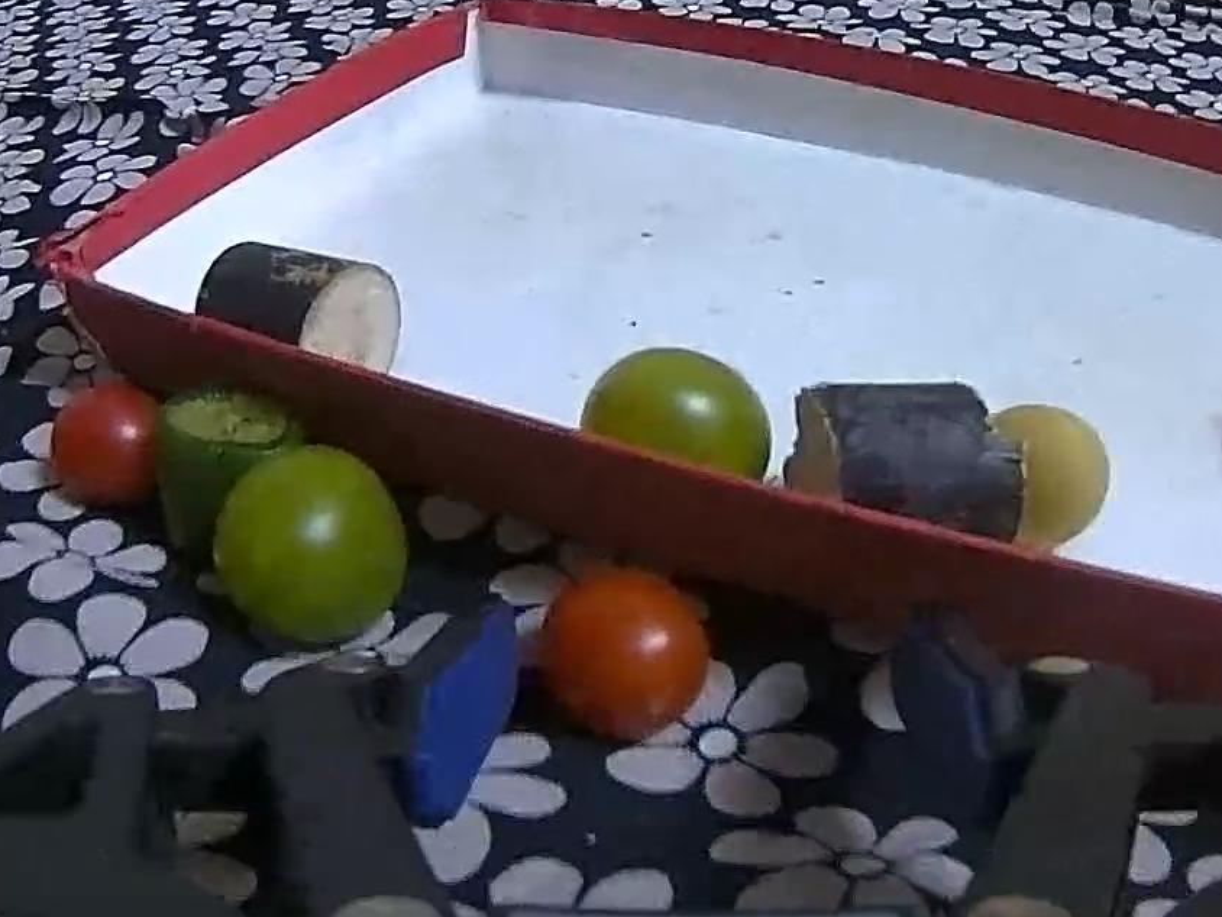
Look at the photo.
1. A vertical line sweeps across the photo from left to right. Which does it reach last, the yellow-green fruit at 1066,465 or the red tomato at 623,649?
Options: the yellow-green fruit | the red tomato
the yellow-green fruit
2. Would pushing the yellow-green fruit at 1066,465 away from the red tomato at 623,649 send it rightward in this image?
Options: yes | no
yes
